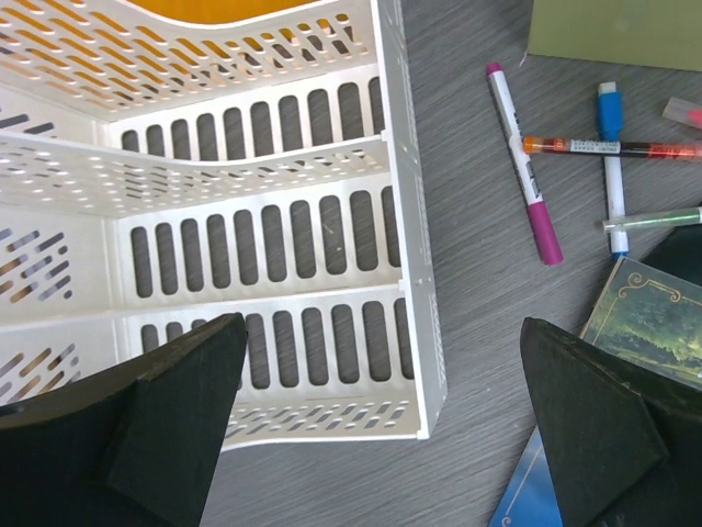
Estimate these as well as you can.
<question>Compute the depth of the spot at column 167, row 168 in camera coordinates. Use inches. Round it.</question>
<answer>11 in</answer>
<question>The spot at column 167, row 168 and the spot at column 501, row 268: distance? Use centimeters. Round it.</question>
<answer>22 cm</answer>
